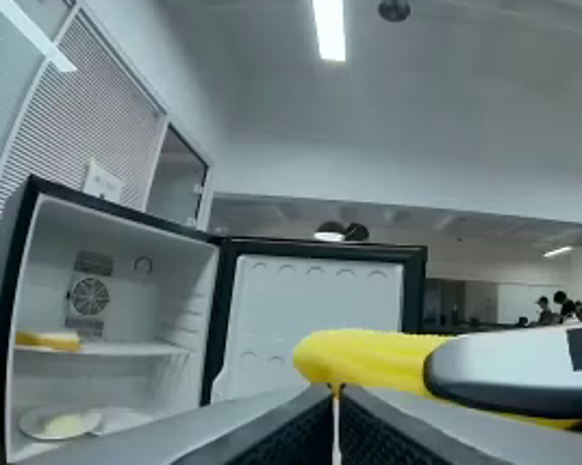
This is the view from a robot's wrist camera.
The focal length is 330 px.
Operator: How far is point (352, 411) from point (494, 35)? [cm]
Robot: ~344.1 centimetres
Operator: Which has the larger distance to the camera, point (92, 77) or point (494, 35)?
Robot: point (494, 35)
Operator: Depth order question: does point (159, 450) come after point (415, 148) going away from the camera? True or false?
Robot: false
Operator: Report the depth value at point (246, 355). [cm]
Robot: ~62.2 centimetres
